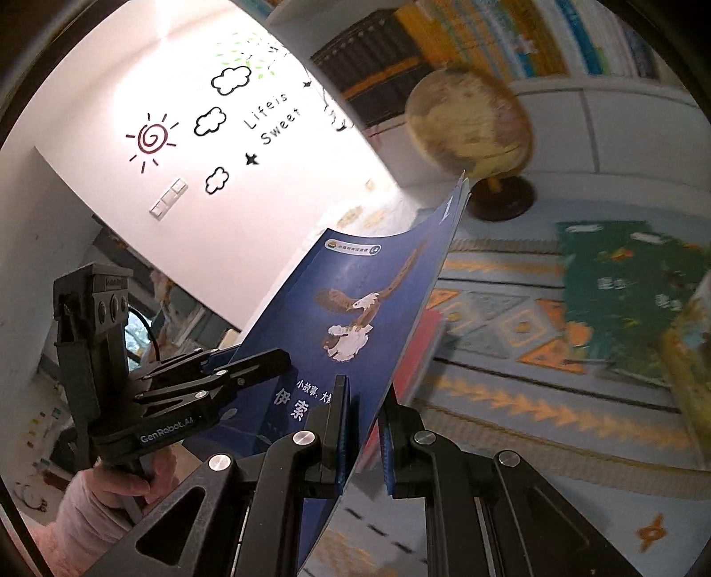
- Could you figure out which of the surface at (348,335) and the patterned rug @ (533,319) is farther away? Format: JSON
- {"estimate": "patterned rug @ (533,319)"}
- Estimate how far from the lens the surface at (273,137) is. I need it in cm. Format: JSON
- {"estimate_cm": 147.8}
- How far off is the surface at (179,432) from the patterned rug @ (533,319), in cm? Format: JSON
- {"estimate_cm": 36.1}
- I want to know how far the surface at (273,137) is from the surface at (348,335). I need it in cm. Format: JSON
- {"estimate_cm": 184.1}
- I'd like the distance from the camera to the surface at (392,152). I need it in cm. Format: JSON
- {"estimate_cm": 57.0}
